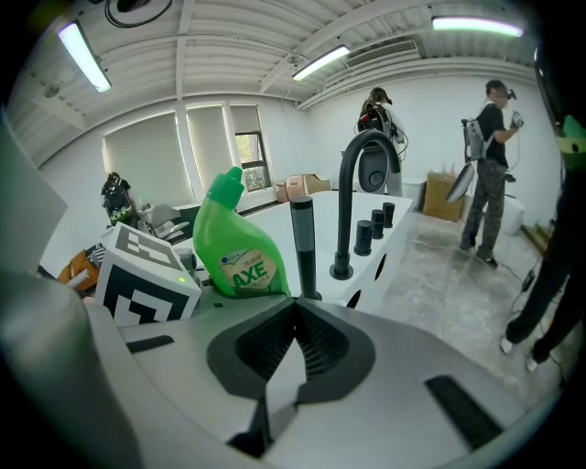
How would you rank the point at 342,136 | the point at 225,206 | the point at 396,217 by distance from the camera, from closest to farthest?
the point at 225,206, the point at 396,217, the point at 342,136

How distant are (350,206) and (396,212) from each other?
1.608 feet

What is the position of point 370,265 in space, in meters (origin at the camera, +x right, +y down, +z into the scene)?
(0.185, 0.082, 0.312)

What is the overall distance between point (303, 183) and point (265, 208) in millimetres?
1150

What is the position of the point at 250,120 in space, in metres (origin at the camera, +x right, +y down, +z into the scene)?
(-1.014, -2.514, 2.526)

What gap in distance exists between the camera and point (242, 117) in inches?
94.38

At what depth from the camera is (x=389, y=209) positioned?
0.398 metres

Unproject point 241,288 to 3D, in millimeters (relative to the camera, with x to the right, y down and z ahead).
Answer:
(-55, 57, 129)

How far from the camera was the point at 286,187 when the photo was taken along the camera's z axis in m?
2.801

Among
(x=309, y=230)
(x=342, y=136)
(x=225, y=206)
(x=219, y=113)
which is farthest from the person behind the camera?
(x=342, y=136)

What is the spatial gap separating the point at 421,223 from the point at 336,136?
277.0 centimetres

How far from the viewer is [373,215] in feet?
1.200

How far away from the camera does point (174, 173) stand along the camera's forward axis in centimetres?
198.2

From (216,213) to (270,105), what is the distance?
12.823 ft

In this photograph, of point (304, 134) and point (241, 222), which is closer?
point (241, 222)

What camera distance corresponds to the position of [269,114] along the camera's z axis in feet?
8.645

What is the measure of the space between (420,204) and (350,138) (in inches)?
82.83

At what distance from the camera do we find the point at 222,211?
0.104 metres

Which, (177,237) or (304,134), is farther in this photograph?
(304,134)

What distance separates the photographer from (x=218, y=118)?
2.115 metres

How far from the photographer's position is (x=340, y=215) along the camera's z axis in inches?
9.02

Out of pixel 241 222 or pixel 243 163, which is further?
pixel 243 163

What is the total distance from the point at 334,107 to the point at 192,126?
314.0 centimetres
